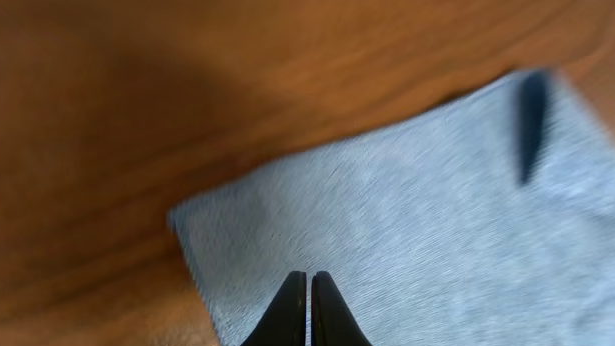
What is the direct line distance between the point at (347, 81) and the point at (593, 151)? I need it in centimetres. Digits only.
15.2
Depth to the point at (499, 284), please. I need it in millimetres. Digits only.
175
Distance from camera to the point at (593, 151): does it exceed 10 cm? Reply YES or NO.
YES
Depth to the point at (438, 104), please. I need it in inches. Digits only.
7.3
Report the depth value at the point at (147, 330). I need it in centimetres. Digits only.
12.1
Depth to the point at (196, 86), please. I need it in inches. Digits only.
5.6
